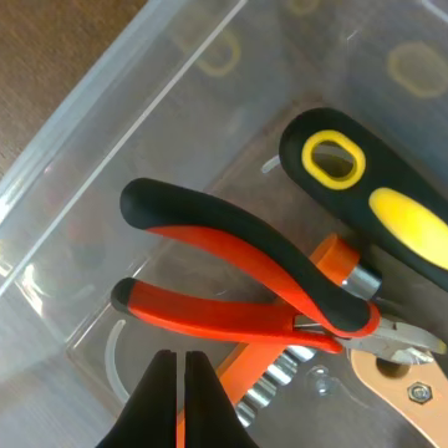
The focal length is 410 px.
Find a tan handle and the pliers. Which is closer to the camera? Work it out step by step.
Tan handle: pixel (408, 385), depth ≈ 13.7 cm
Pliers: pixel (325, 319), depth ≈ 11.3 cm
Depths: 11.3 < 13.7
Closer to the camera: pliers
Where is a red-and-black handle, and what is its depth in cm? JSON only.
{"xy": [171, 210], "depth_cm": 10.0}
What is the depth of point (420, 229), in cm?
12.6
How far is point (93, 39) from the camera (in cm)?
18.2
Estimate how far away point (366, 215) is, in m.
0.133
